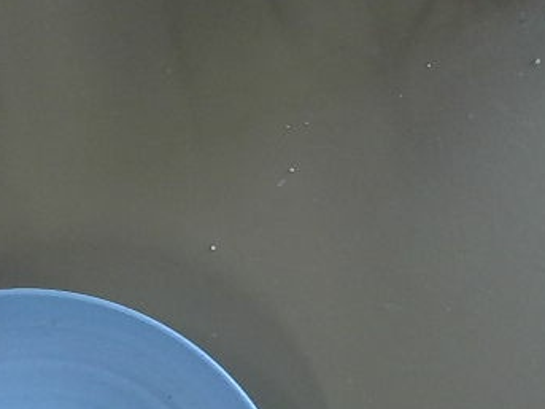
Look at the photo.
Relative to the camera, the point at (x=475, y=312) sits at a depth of 33.2 cm.
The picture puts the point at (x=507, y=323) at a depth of 33.2 cm.
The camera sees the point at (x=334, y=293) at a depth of 33.0 cm.
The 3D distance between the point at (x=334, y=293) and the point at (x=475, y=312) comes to 6.4 cm.
